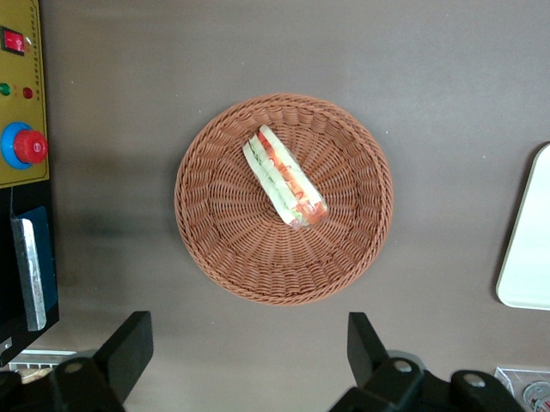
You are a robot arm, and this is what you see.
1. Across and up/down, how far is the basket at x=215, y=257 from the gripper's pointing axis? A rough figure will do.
8 centimeters to the left, 7 centimeters down
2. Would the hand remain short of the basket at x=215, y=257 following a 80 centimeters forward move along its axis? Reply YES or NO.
NO
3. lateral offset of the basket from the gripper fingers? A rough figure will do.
8 centimeters to the left
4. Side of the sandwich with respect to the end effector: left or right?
right
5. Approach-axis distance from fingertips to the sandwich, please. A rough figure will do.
around 25 centimeters
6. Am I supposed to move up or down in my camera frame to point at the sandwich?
up
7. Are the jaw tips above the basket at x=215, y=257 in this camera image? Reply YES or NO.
NO
